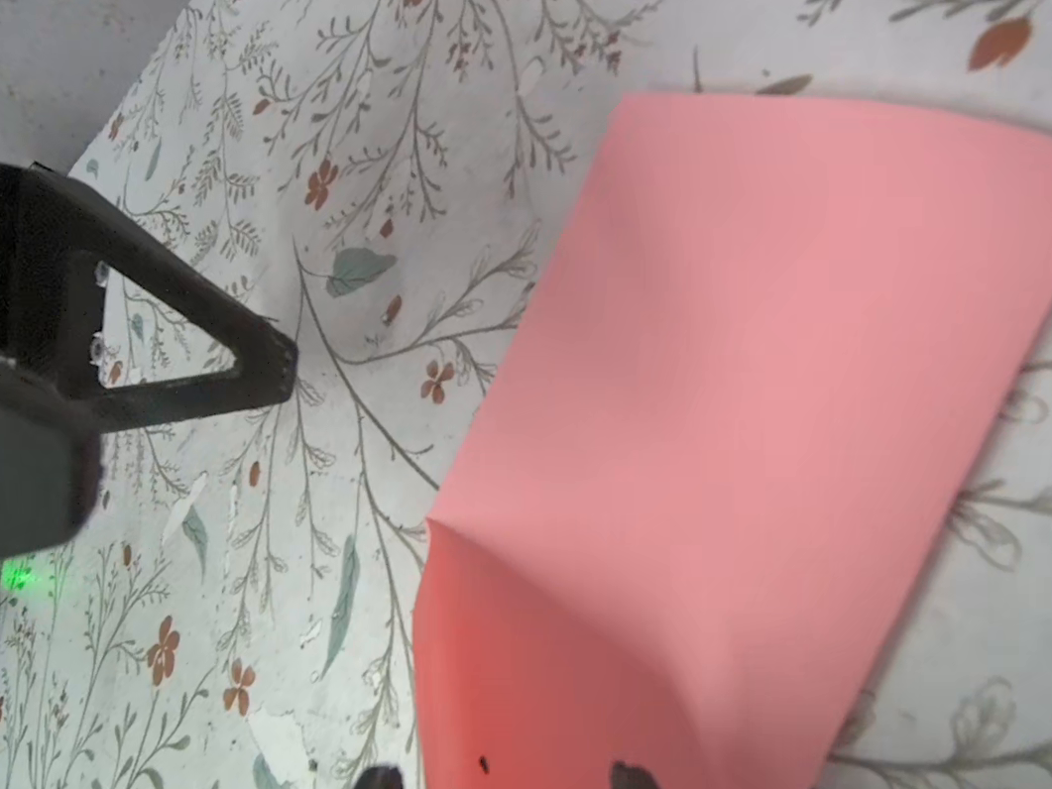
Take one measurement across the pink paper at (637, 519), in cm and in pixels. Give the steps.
Physical size ≈ 9.7 cm
Opposite edges: (468, 435), (884, 641)
Size in the image = √((884 − 468)² + (641 − 435)²) = 464 px
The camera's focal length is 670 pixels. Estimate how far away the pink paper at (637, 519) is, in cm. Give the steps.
Depth = focal length × physical size ÷ size in the image = 670 × 9.7 ÷ 464 = 14.0 cm
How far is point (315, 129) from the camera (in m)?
0.260
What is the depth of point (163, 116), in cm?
36.2
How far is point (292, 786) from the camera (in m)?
0.172
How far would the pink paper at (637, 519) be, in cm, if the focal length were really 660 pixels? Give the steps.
Depth = focal length × physical size ÷ size in the image = 660 × 9.7 ÷ 464 = 13.8 cm
